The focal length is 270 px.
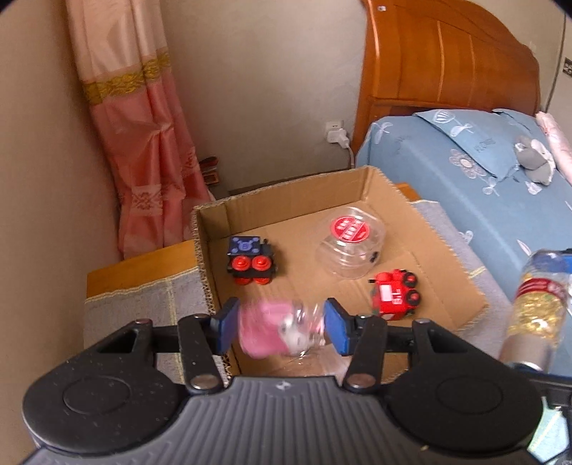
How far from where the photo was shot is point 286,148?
112.1 cm

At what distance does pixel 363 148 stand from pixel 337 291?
2.756 feet

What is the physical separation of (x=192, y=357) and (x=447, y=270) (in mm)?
285

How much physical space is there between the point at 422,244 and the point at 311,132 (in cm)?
93.6

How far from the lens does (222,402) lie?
0.174 ft

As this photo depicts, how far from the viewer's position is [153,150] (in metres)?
0.588

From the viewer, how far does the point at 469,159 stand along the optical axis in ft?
2.436

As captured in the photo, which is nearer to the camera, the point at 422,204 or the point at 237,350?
the point at 237,350

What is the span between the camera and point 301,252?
0.331 meters

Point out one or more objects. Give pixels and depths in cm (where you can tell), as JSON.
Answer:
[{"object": "open brown cardboard box", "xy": [422, 229], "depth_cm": 28.9}, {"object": "blurred pink-and-clear toy", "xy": [275, 329]}]

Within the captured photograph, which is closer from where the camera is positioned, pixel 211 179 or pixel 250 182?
pixel 211 179

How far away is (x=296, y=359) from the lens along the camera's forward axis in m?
0.241

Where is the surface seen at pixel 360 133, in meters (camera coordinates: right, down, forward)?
(0.317, -0.437, 0.999)

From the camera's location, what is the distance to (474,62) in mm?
814

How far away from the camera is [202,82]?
786mm

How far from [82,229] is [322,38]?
99.1 centimetres

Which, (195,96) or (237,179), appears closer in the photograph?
(195,96)

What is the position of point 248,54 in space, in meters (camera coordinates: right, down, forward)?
(-0.122, -0.650, 0.763)
